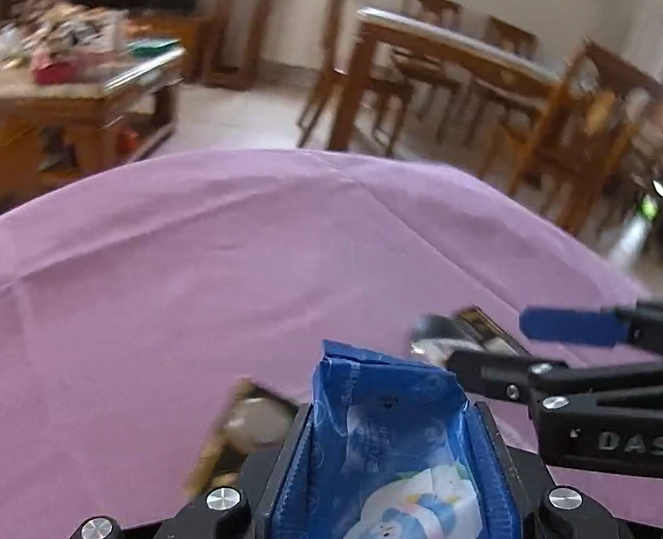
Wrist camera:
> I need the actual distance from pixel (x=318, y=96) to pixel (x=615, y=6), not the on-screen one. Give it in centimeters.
About 280.7 cm.
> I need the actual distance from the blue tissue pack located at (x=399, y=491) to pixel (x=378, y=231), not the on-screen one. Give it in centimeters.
About 21.7 cm.
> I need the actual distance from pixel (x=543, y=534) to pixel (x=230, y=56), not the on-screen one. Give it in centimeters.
About 363.6 cm.
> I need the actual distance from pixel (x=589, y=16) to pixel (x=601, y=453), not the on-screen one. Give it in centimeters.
About 408.7 cm.
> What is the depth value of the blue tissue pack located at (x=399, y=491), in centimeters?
9.5 cm, roughly.
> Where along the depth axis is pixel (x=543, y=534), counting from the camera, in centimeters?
Its depth is about 6.3 cm.
